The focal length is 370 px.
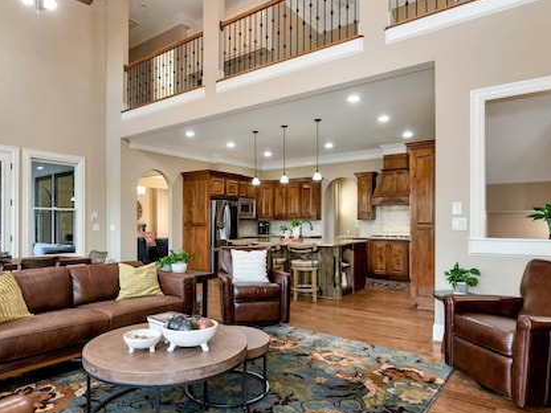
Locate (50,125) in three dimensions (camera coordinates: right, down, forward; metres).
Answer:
(-3.78, -1.36, 5.90)

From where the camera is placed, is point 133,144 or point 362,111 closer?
point 362,111

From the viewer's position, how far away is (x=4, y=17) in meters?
5.34

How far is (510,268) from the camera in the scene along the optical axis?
3.50 m

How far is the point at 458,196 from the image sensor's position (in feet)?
12.0

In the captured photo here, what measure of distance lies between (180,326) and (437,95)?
325 cm

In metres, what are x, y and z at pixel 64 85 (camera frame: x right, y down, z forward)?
(-3.66, -2.08, 6.11)

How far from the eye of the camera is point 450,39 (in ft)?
12.3

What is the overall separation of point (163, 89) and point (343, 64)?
12.7ft

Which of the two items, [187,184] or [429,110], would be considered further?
[187,184]

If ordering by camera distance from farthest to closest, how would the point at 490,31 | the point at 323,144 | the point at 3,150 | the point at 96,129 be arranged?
the point at 323,144 → the point at 96,129 → the point at 3,150 → the point at 490,31

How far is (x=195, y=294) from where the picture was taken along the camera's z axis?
3.94 meters

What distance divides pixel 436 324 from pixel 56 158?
612cm

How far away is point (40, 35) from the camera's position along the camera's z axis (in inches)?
228

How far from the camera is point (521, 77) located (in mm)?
3439

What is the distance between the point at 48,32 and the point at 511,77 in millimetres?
6581

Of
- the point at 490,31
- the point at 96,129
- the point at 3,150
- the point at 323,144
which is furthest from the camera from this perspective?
the point at 323,144

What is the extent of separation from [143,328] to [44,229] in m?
4.47

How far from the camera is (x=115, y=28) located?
258 inches

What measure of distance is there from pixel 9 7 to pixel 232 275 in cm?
534

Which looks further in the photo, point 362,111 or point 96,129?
point 96,129

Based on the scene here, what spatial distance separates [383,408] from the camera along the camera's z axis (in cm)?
249

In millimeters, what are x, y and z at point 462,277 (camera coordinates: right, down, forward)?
(1718, 665, 3526)
